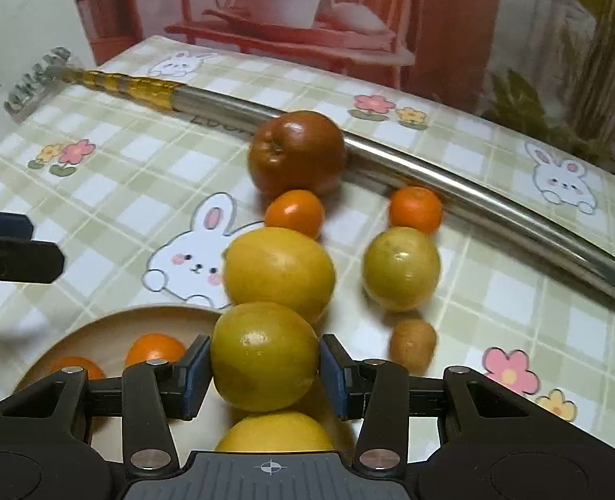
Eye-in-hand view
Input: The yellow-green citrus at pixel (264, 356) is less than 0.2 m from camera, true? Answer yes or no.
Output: Yes.
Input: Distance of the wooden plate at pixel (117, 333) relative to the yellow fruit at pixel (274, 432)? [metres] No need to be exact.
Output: 0.12 m.
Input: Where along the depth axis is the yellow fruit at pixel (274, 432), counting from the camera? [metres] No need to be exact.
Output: 0.14 m.
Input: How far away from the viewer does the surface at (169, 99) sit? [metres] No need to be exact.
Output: 0.35 m.
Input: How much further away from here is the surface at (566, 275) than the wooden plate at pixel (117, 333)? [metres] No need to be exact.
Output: 0.04 m.
